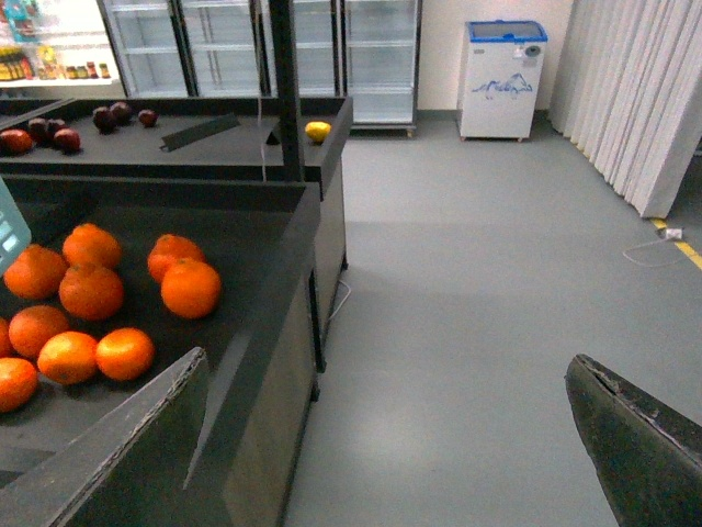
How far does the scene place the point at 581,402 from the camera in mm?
94

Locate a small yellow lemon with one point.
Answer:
[316, 132]

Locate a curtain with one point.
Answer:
[647, 99]

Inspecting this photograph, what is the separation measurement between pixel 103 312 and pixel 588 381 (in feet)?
2.59

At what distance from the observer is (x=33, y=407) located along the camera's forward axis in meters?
0.61

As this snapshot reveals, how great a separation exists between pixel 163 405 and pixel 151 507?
0.73 inches

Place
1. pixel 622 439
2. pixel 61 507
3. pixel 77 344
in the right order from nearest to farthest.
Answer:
pixel 61 507 → pixel 622 439 → pixel 77 344

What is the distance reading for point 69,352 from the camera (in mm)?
613

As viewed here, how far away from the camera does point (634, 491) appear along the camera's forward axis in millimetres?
79

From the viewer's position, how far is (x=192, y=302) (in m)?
0.71

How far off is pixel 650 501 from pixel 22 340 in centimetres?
79.5

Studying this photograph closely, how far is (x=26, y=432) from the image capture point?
571 mm

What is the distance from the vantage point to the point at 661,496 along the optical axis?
7.4cm

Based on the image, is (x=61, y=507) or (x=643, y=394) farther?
(x=643, y=394)

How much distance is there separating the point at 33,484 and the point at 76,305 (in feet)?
2.48

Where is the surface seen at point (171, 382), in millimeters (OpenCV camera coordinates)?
(-35, 22, 84)

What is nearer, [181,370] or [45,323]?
[181,370]

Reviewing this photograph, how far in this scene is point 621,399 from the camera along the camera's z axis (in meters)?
0.08

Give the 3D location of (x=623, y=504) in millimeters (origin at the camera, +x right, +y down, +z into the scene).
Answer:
(52, 45, 82)

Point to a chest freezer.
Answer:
[499, 77]
